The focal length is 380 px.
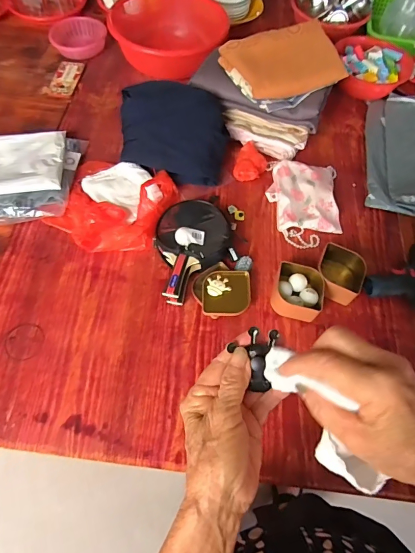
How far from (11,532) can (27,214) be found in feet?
3.139

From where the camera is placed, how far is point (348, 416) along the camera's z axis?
9.91 inches

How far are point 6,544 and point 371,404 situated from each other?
51.78 inches

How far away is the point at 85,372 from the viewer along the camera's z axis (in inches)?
28.51

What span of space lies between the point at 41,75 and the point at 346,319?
1.111 m

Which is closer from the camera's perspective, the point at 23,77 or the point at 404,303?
the point at 404,303

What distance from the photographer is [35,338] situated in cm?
74.6

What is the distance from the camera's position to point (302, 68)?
91.3 cm

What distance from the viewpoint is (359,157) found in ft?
3.324

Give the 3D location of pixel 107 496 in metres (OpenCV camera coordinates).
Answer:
(-0.331, 0.727, 1.248)

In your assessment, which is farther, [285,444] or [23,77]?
[23,77]

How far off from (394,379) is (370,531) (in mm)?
371

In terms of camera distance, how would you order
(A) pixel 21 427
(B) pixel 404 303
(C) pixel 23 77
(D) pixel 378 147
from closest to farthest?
(A) pixel 21 427 → (B) pixel 404 303 → (D) pixel 378 147 → (C) pixel 23 77

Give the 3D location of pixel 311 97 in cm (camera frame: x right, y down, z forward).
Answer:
(25.2, -43.7, 91.7)

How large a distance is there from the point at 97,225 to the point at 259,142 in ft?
1.573

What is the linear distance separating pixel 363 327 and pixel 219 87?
67.0 cm

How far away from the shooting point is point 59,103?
106.9 cm

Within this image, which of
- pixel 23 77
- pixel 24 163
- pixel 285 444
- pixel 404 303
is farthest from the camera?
pixel 23 77

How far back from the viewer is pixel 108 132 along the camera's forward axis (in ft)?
3.379

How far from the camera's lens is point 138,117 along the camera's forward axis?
36.86 inches

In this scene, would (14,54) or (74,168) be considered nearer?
(74,168)

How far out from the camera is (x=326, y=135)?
105.3 cm

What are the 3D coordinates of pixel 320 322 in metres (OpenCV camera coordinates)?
(0.238, 0.097, 0.793)
